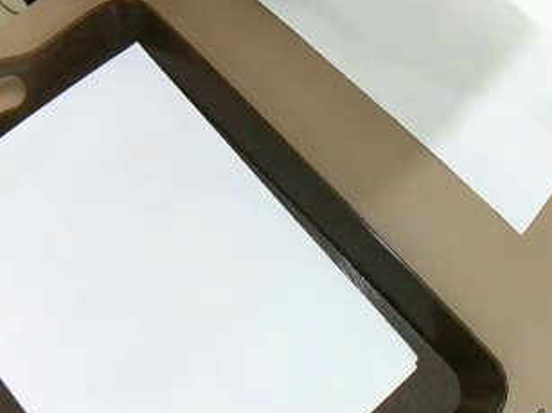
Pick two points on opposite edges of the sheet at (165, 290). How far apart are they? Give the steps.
Real size ≈ 21.3 cm
Edges: (28, 412), (272, 196)
Apparent size = √((272 − 28)² + (412 − 196)²) = 326 px
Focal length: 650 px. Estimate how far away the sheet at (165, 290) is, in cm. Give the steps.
Distance = focal length × real size / apparent size = 650 × 21.3 / 326 = 42.5 cm
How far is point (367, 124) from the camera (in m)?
0.466
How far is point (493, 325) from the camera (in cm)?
45.3
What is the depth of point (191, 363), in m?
0.398
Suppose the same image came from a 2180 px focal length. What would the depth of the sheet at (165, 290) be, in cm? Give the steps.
Distance = focal length × real size / apparent size = 2180 × 21.3 / 326 = 142.4 cm
